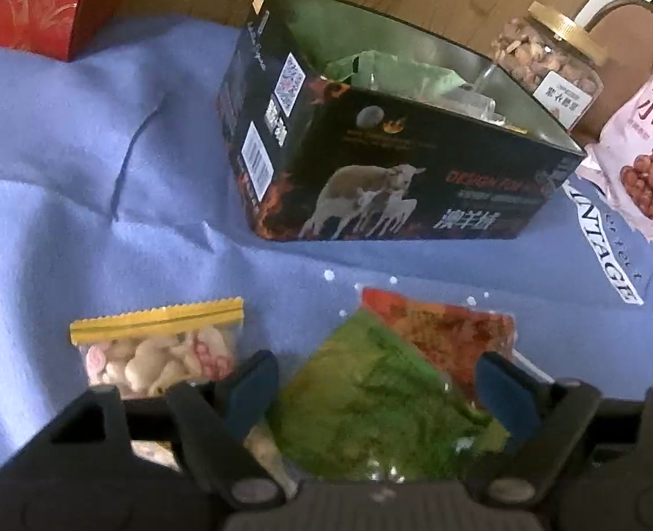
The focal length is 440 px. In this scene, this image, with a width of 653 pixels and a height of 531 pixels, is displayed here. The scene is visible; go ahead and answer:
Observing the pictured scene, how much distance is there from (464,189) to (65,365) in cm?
19.6

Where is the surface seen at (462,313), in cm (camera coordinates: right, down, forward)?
(6.8, 2.4, 20.9)

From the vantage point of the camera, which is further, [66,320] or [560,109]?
[560,109]

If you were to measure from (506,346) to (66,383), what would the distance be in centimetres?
19.6

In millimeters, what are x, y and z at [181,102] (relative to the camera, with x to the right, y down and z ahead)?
(-84, -91, 225)

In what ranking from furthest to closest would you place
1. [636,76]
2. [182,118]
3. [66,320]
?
[636,76] → [182,118] → [66,320]

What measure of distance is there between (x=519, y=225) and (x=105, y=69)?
0.286 metres

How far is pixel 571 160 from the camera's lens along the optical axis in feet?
0.745

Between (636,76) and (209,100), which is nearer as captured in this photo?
(209,100)

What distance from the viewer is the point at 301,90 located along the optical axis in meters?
0.150

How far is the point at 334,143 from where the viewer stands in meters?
0.160

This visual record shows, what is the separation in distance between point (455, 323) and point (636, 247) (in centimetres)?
31.8

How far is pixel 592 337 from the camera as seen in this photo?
9.87 inches

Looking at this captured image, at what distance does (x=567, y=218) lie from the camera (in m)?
0.350

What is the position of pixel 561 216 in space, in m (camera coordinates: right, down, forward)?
(0.208, -0.044, 0.346)

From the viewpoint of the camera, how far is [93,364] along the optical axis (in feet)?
0.413

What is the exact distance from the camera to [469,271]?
9.43 inches

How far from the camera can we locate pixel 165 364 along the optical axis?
0.132 m

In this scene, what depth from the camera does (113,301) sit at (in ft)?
0.476

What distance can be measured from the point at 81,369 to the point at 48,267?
0.041 m

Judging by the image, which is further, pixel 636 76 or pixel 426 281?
pixel 636 76

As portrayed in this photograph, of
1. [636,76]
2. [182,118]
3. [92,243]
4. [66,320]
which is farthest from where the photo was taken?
[636,76]

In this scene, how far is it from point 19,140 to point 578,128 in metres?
0.545
